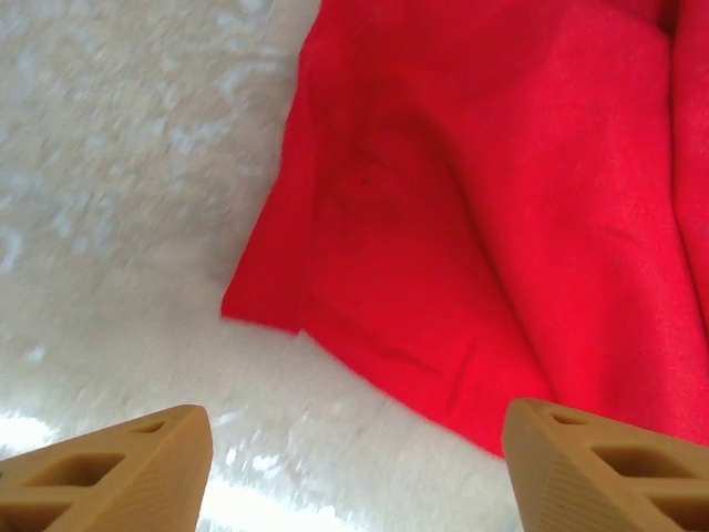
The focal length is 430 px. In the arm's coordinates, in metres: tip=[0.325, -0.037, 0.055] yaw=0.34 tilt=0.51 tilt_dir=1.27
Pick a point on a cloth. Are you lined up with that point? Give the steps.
Cloth: at (249, 305)
Going straight down, the gripper lands at: (312, 369)
Offset right in the image ≈ -0.019 m
Offset up in the image ≈ 0.022 m
Image right, in the arm's axes = (cos(yaw), sin(yaw)) = (cos(0.34), sin(0.34)) = (0.943, 0.333)
Image up, in the arm's axes = (-sin(yaw), cos(yaw)) = (-0.333, 0.943)
Move = offset right · image right + offset up · image up = -0.019 · (0.943, 0.333) + 0.022 · (-0.333, 0.943) = (-0.025, 0.014) m
Target = tip + move = (0.325, -0.037) + (-0.025, 0.014) = (0.300, -0.023) m
Distance to move = √((-0.025)² + 0.014²) = 0.029 m
Lined up (within 0.02 m)? 0.029 ≥ 0.02, so no
